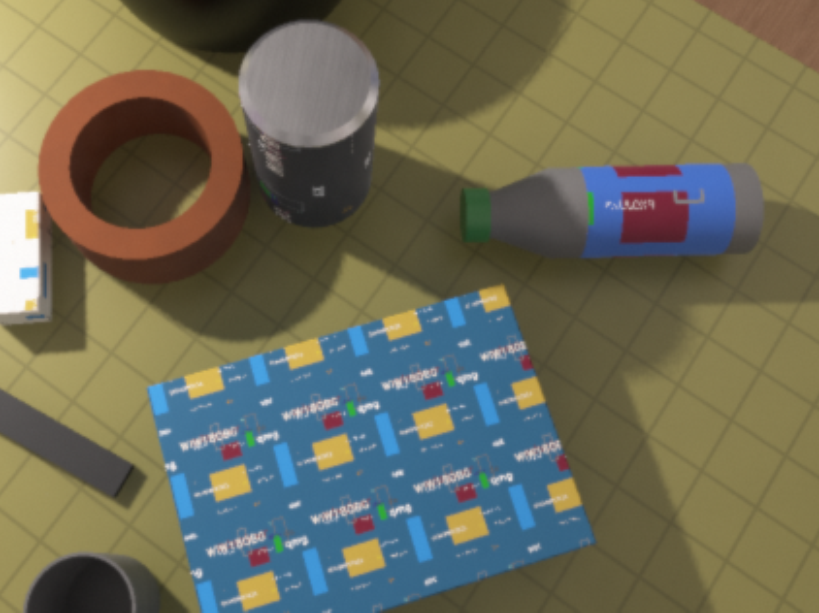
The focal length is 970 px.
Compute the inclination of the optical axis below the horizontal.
Approximately 75 degrees.
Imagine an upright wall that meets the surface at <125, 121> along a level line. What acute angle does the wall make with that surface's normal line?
Approximately 90 degrees.
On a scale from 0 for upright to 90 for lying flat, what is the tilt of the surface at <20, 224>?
Approximately 90 degrees.
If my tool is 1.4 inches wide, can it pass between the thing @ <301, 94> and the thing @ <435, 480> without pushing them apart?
Yes.
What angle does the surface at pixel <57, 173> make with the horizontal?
Approximately 0 degrees.
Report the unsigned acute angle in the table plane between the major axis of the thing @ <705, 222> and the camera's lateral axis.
Approximately 3 degrees.
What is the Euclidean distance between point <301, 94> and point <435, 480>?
Approximately 7.6 inches.
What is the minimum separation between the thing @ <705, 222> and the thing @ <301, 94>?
Approximately 2.0 inches.
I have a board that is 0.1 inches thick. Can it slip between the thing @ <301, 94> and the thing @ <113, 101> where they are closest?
Yes.
